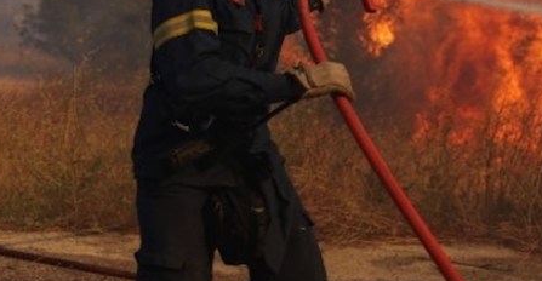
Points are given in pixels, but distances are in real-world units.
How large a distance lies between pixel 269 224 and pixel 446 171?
516 centimetres

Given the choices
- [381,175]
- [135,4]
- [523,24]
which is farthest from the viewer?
[135,4]

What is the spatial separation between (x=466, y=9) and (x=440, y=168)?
27.0ft

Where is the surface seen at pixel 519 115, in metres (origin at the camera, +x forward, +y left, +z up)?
(9.24, -2.28, 0.23)

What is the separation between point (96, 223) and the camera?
733cm

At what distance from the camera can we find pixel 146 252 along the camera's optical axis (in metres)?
3.23

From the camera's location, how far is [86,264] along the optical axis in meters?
5.96

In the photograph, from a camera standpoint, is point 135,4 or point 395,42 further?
point 135,4

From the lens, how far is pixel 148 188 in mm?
3323

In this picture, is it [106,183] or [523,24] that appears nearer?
[106,183]

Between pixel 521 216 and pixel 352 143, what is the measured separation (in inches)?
63.2

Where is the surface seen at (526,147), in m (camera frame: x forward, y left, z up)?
(8.33, -2.12, -0.05)

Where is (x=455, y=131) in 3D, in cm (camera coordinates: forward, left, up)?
(1060, -194, 10)

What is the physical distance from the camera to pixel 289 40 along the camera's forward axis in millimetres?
21599

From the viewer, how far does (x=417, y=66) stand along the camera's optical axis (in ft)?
55.3

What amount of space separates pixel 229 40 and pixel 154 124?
1.22 ft

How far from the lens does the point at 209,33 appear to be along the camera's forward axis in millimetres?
3128

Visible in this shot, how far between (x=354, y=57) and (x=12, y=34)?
3815 centimetres

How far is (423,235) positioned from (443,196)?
5.36 m

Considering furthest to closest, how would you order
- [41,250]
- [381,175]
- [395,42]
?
[395,42]
[41,250]
[381,175]

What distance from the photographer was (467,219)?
812cm

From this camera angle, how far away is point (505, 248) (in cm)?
764

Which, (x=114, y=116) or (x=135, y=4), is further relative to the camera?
(x=135, y=4)
